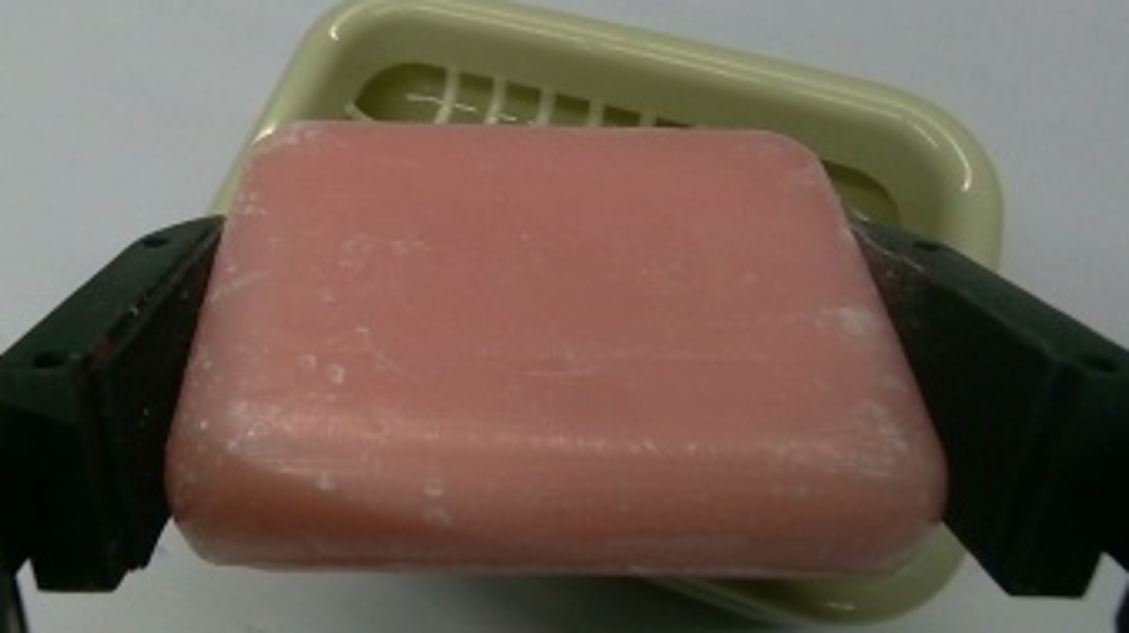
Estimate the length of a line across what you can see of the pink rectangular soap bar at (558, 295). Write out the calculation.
Physical span ≈ 4.8 cm
Edge pixels: (554, 571), (561, 129)
Apparent span = √((561 − 554)² + (571 − 129)²) = 442 px
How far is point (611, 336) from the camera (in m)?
0.070
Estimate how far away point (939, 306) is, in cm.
7.6
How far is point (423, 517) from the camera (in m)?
0.061
